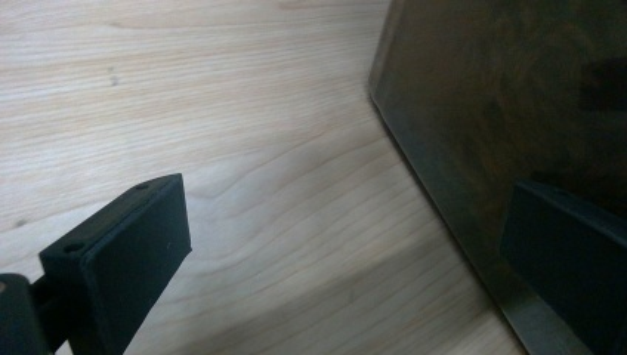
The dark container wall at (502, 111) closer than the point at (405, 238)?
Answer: yes
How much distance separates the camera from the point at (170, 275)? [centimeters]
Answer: approximately 8.2 centimeters
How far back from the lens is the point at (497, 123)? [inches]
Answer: approximately 3.4 inches
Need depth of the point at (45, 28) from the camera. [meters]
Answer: approximately 0.156 meters
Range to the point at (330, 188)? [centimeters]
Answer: approximately 14.2 centimeters
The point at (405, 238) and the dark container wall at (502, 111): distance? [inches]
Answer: approximately 2.7 inches
